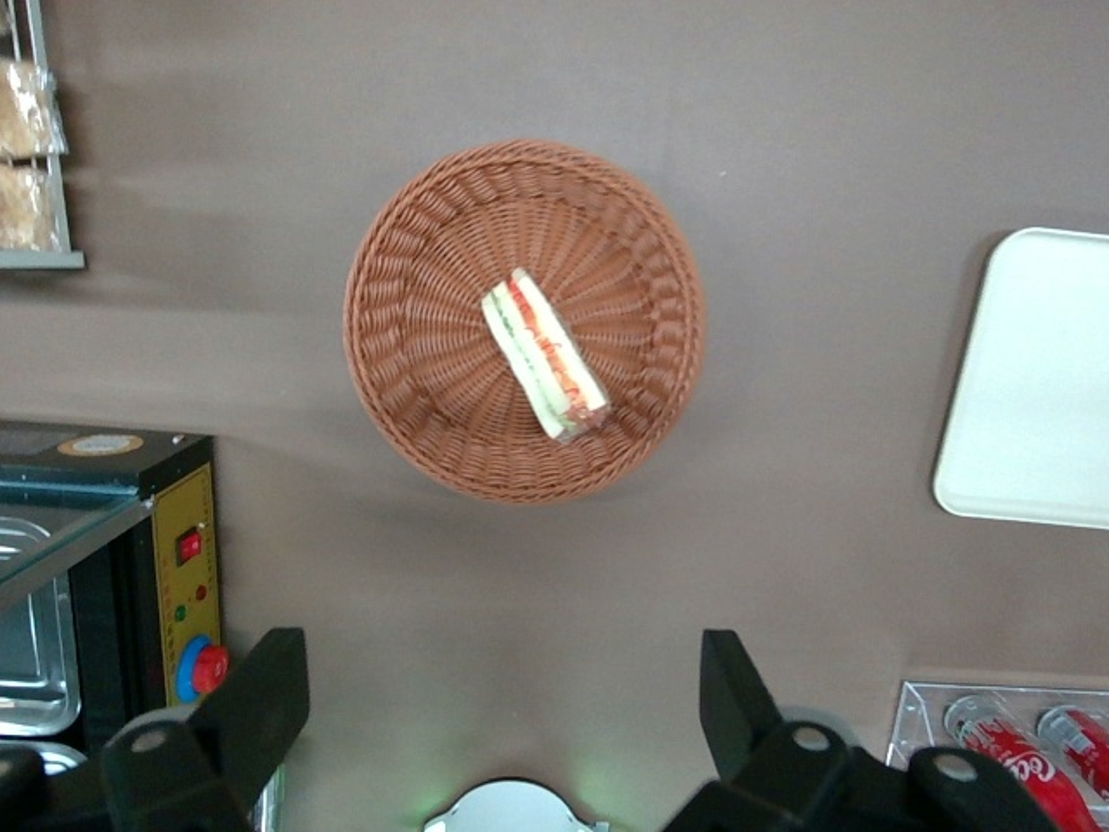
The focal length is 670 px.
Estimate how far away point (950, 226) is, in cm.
57.8
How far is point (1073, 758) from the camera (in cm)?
66.4
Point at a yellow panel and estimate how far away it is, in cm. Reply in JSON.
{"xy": [186, 585], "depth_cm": 57.7}
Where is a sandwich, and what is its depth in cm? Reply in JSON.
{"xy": [541, 356], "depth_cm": 51.6}
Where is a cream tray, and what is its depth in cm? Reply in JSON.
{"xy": [1040, 383], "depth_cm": 60.9}
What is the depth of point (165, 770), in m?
0.10
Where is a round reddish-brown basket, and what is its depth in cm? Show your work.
Location: (401, 347)
Opposite edges: (423, 171), (623, 471)
Size in the image = sqrt((623 - 423)**2 + (471 - 171)**2) = 361 px
Real size ~ 29.0 cm
Distance = focal length * real size / size in the image = 670 * 29.0 / 361 = 53.8 cm
